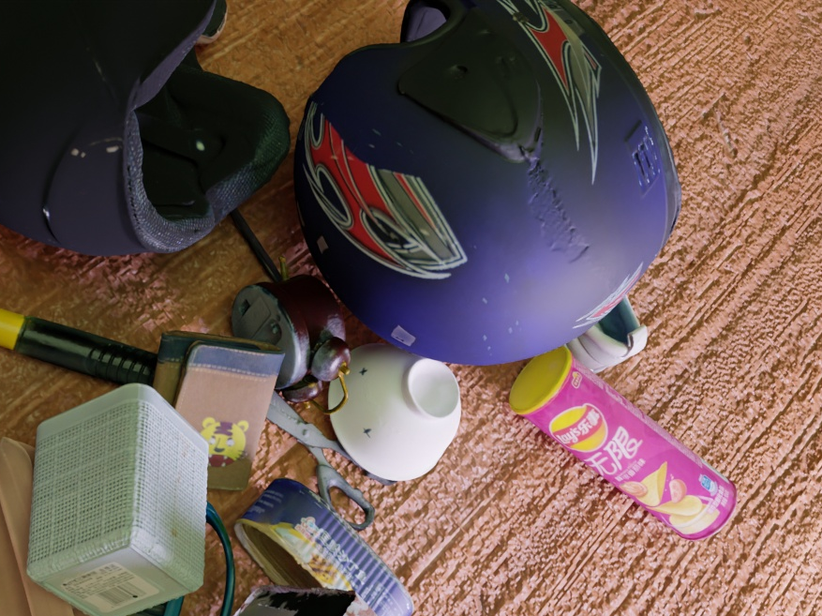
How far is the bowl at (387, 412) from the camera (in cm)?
68.8
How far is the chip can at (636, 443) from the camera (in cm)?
76.6
